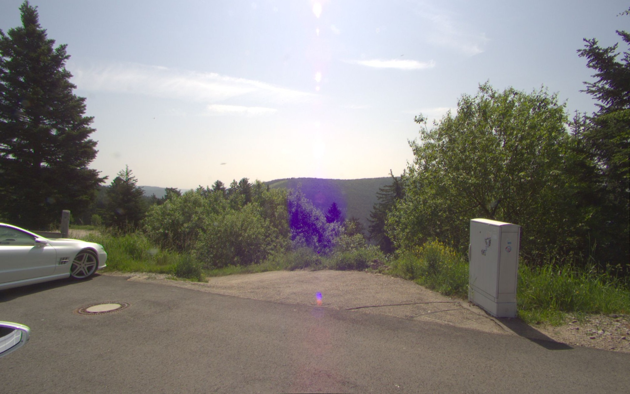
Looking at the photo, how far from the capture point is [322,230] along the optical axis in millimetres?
19435

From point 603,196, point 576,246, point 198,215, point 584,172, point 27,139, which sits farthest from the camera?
point 198,215

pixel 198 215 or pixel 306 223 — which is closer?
pixel 306 223

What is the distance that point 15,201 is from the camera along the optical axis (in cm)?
1723

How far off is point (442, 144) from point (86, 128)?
17.7m

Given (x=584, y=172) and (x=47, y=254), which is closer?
(x=47, y=254)

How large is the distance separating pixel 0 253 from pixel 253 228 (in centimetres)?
1005

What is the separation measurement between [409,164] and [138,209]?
25.5 meters

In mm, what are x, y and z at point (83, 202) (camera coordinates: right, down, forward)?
(-12383, -50, 17203)

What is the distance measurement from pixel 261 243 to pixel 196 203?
11.3 m

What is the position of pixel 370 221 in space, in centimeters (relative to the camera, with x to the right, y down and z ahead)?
(983, 315, 5738)

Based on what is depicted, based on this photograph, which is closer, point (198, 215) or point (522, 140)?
point (522, 140)

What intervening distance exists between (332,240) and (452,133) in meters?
12.8

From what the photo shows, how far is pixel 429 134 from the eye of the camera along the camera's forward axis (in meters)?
12.2

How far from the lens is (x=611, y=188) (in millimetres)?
8919

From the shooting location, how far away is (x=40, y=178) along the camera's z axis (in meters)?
16.2

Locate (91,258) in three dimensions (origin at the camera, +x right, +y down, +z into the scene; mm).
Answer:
(-5027, 1199, 7237)

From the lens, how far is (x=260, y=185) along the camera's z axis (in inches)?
749

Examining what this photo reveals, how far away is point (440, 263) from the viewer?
6.92 meters

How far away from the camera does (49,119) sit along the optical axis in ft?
56.1

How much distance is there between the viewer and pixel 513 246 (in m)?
4.60

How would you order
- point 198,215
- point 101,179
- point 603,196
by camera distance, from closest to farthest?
point 603,196 → point 101,179 → point 198,215

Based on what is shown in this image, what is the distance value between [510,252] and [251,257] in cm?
1230
